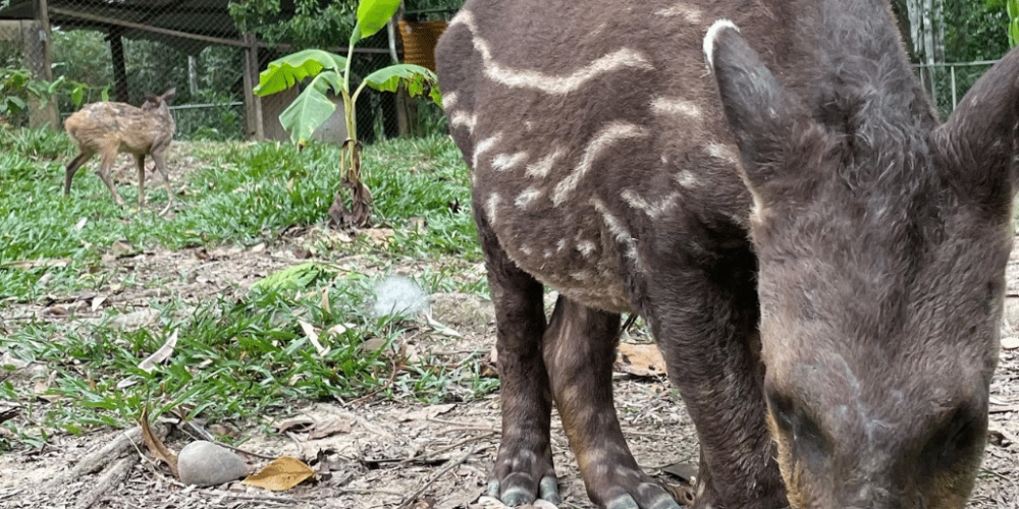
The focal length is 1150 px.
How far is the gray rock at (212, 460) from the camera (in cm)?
337.9
